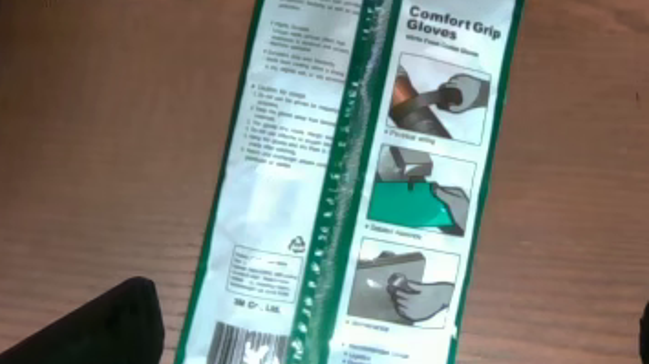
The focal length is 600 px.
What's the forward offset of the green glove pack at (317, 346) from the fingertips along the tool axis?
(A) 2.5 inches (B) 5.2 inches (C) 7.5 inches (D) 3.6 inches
(B)
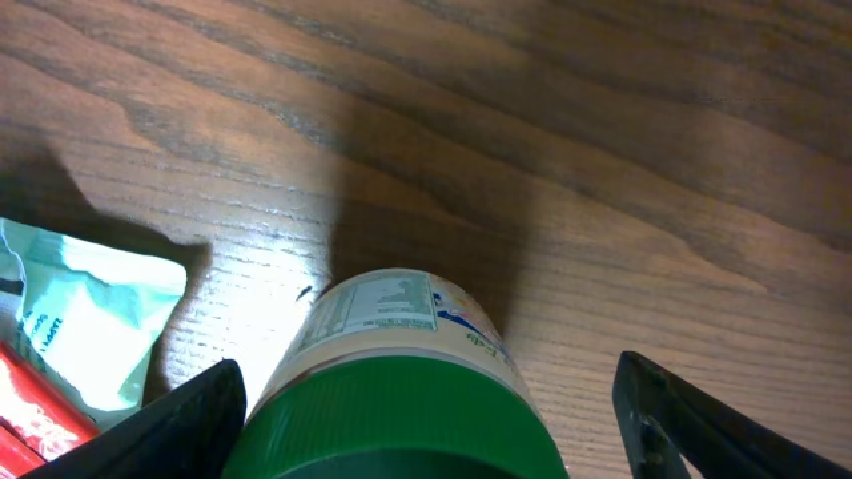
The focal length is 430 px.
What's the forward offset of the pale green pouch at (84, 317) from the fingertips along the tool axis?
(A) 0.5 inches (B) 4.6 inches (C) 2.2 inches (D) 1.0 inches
(D)
